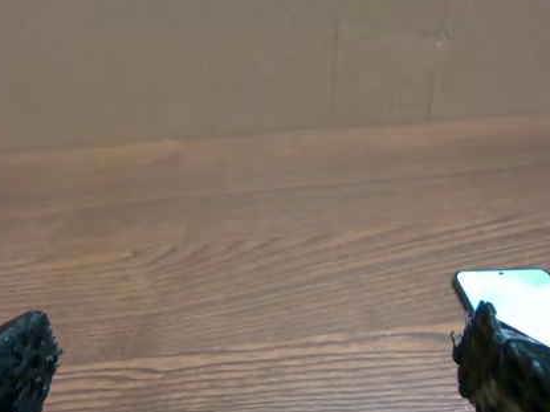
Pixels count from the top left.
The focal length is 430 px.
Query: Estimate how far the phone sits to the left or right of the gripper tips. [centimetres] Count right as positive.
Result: 19.5
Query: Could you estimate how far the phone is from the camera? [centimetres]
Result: 31.7
